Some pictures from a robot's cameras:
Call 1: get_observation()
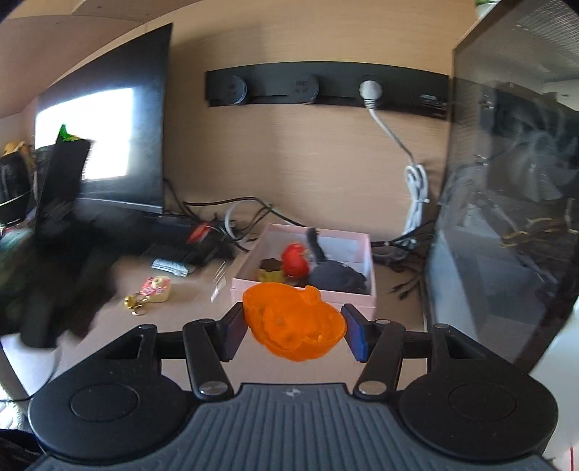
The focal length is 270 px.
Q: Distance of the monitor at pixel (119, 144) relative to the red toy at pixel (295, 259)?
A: ~0.488 m
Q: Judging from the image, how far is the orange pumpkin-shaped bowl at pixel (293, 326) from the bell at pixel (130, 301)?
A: ~0.392 m
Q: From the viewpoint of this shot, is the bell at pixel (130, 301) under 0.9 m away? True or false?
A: true
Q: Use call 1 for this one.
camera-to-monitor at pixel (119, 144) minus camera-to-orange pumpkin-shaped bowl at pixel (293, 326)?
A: ~0.398 m
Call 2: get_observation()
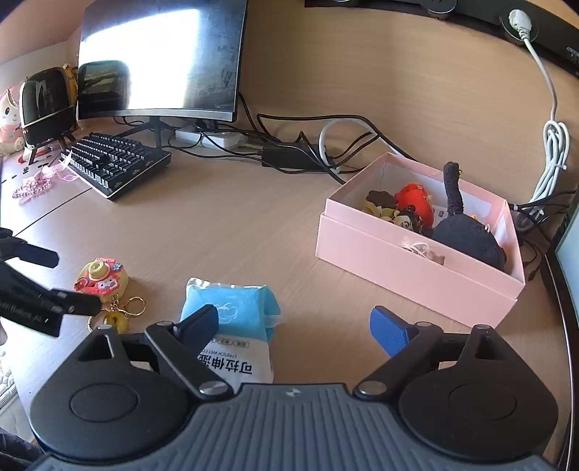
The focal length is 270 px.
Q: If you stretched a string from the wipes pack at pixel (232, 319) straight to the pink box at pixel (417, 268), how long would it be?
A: ~0.156 m
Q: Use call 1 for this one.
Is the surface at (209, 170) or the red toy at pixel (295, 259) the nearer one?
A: the red toy at pixel (295, 259)
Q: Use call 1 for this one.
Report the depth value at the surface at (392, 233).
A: ~0.526 m
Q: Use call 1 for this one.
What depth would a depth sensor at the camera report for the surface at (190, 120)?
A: ~0.568 m
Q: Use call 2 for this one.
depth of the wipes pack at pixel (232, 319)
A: ~0.159 m
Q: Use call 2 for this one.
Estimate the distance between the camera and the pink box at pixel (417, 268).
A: ~0.215 m
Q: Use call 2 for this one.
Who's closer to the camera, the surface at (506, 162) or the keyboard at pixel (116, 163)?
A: the surface at (506, 162)
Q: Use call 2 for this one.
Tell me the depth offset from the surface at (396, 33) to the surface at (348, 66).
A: ~0.071 m
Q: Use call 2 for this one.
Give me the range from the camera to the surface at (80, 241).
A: ~0.282 m
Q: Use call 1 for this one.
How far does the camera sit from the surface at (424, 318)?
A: ~0.371 m
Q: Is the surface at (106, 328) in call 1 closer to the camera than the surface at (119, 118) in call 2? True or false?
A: true
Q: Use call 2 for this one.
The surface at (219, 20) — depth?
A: ~0.313 m
